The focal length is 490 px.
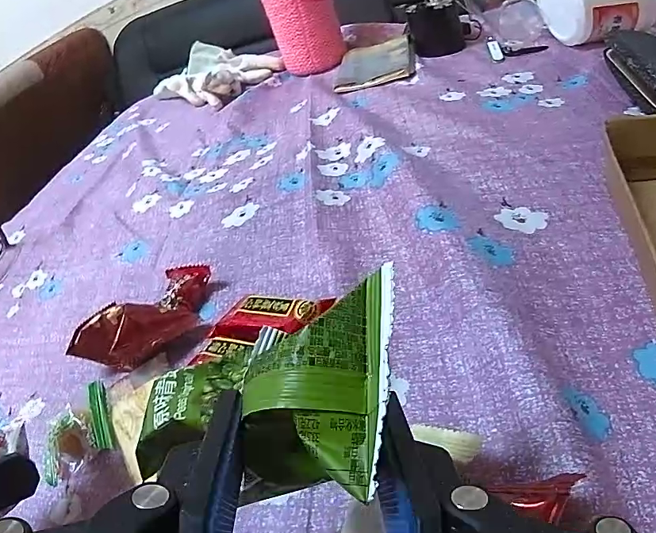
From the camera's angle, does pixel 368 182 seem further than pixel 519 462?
Yes

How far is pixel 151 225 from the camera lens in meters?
0.365

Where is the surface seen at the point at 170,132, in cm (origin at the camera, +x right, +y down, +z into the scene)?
(-18.8, -16.2, 55.0)

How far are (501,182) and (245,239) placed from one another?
6.33 inches

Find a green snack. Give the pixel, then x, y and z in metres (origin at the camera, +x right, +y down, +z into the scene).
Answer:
(327, 379), at (0.000, 0.024, 0.104)

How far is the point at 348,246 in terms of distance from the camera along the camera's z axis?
0.267 m

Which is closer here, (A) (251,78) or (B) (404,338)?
(B) (404,338)

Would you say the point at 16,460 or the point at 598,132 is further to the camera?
the point at 598,132

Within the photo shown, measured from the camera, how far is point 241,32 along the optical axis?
1.424 metres

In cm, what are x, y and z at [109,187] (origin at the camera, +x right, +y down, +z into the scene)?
(-22.2, -8.2, 46.0)

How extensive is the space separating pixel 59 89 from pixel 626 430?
1779 mm

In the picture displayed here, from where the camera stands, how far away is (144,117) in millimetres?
634

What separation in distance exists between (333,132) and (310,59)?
204mm

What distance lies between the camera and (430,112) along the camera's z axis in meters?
0.364

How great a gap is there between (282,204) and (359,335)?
223 millimetres

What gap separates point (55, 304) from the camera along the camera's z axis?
0.325 m

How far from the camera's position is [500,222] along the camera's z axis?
24.3 centimetres

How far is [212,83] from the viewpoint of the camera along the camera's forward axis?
557 millimetres
